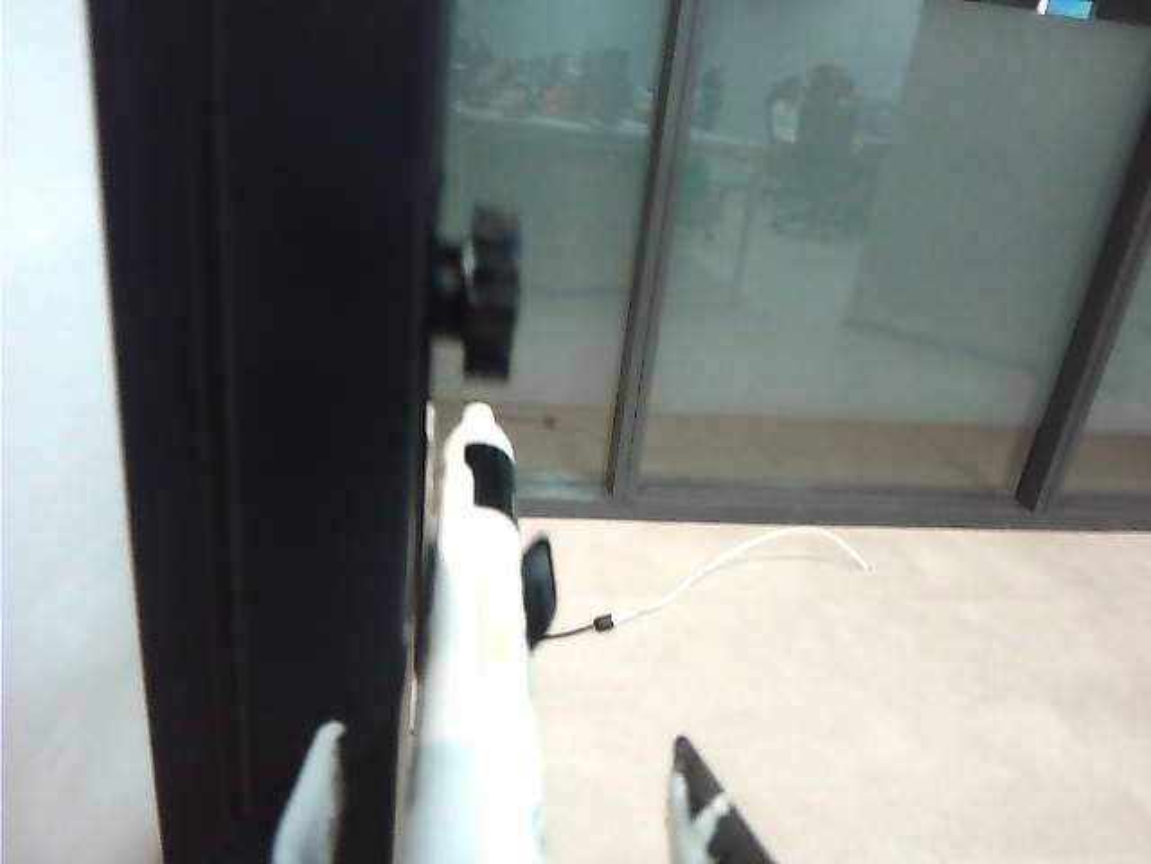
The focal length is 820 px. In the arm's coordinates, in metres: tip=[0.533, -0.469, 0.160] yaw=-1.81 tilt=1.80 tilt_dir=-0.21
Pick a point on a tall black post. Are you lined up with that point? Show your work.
Tall black post: pixel (272, 413)
Spot straight below the gripper: (509, 747)
Offset right in the picture ≈ -0.028 m
Offset up in the picture ≈ 0.002 m
Picture right, in the arm's axes = (cos(yaw), sin(yaw)) = (cos(-1.81), sin(-1.81)) = (-0.237, -0.972)
Picture up, in the arm's axes = (-sin(yaw), cos(yaw)) = (0.972, -0.237)
Move = offset right · picture right + offset up · picture up = -0.028 · (-0.237, -0.972) + 0.002 · (0.972, -0.237) = (0.009, 0.027) m
Goal = tip + move = (0.533, -0.469) + (0.009, 0.027) = (0.542, -0.442) m
Distance to move = √(0.009² + 0.027²) = 0.028 m
Lined up (within 0.02 m)? 0.028 ≥ 0.02, so no
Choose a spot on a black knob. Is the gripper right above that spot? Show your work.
Black knob: pixel (479, 310)
Spot straight below the gripper: (509, 747)
Offset right in the picture ≈ -0.009 m
Offset up in the picture ≈ 0.012 m
Picture right, in the arm's axes = (cos(yaw), sin(yaw)) = (cos(-1.81), sin(-1.81)) = (-0.237, -0.972)
Picture up, in the arm's axes = (-sin(yaw), cos(yaw)) = (0.972, -0.237)
Move = offset right · picture right + offset up · picture up = -0.009 · (-0.237, -0.972) + 0.012 · (0.972, -0.237) = (0.014, 0.006) m
Goal = tip + move = (0.533, -0.469) + (0.014, 0.006) = (0.547, -0.463) m
Distance to move = √(0.014² + 0.006²) = 0.015 m
Lined up (within 0.02 m)? 0.015 < 0.02, so yes
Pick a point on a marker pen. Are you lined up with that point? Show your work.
Marker pen: pixel (479, 684)
Spot straight below the gripper: (509, 747)
Offset right in the picture ≈ -0.005 m
Offset up in the picture ≈ 0.006 m
Picture right, in the arm's axes = (cos(yaw), sin(yaw)) = (cos(-1.81), sin(-1.81)) = (-0.237, -0.972)
Picture up, in the arm's axes = (-sin(yaw), cos(yaw)) = (0.972, -0.237)
Move = offset right · picture right + offset up · picture up = -0.005 · (-0.237, -0.972) + 0.006 · (0.972, -0.237) = (0.007, 0.003) m
Goal = tip + move = (0.533, -0.469) + (0.007, 0.003) = (0.540, -0.466) m
Distance to move = √(0.007² + 0.003²) = 0.008 m
Lined up (within 0.02 m)? 0.008 < 0.02, so yes
